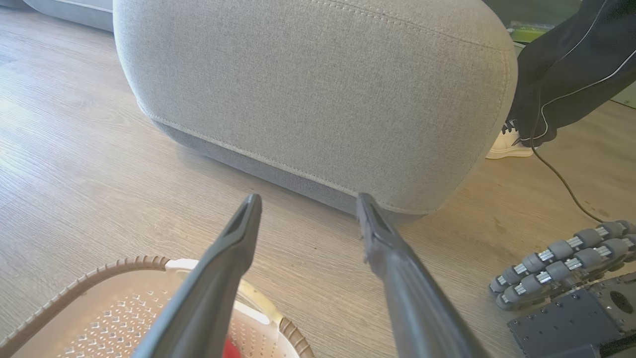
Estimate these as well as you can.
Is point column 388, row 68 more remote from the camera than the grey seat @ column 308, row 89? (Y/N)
N.
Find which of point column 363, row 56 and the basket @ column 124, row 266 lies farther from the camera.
point column 363, row 56
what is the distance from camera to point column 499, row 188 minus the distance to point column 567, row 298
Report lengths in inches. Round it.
14
